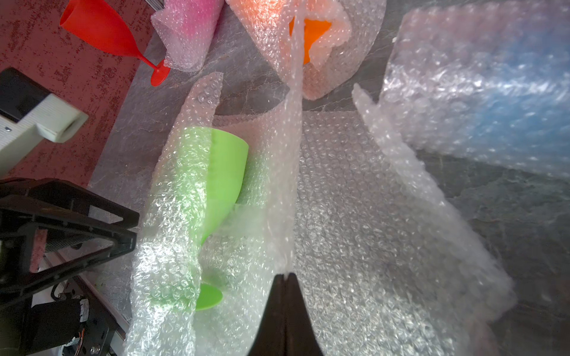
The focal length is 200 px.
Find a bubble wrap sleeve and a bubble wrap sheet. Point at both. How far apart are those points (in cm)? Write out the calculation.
Bubble wrap sleeve: at (165, 284), depth ≈ 17.6 cm
Bubble wrap sheet: at (185, 22), depth ≈ 34.7 cm
Offset across the image ≈ 34.3 cm
Depth offset = 34.7 - 17.6 = 17.1 cm
Straight-line distance = √(offset across the image² + depth offset²) = √(34.3² + 17.1²) = 38.3 cm
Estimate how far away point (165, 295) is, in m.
0.174
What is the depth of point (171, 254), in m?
0.180
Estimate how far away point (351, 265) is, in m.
0.186
